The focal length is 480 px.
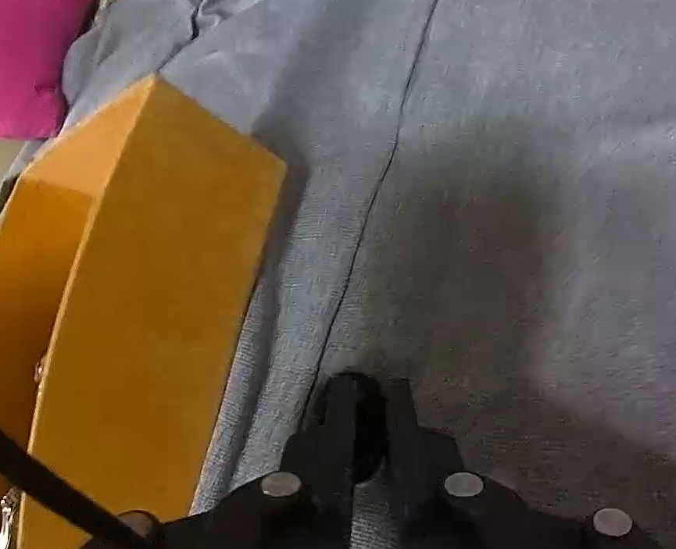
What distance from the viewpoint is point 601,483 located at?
8.9 centimetres

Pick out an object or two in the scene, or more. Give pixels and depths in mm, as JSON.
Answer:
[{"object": "grey cloth", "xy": [668, 105], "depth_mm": 113}]

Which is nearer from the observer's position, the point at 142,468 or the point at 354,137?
the point at 142,468

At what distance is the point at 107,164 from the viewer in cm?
20.1

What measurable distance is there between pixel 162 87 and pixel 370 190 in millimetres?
81

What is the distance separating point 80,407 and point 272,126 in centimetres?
15.2

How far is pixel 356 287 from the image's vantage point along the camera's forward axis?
15.5 centimetres

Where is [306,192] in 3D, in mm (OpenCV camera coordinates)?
(-12, -32, 186)

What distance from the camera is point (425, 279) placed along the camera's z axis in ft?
0.469

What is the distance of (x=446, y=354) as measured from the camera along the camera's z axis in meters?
0.128

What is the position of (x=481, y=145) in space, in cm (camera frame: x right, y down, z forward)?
(4.8, -4.3, 15.3)

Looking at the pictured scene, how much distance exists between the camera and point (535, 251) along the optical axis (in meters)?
0.126

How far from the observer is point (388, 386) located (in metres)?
0.117

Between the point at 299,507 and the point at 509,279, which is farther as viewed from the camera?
the point at 509,279

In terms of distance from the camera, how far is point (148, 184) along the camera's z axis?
0.409 ft

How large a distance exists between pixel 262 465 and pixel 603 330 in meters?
0.105

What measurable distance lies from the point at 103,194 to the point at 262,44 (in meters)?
0.211
